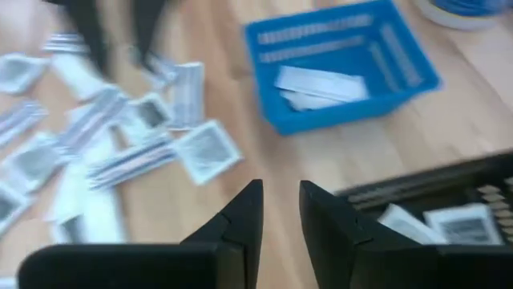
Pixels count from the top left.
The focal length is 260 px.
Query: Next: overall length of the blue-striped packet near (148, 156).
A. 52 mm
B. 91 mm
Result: B
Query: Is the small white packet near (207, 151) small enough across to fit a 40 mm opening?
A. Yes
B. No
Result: B
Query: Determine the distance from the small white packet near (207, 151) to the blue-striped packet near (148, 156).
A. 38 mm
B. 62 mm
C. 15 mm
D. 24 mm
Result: B
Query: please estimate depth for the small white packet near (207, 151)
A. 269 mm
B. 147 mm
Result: A
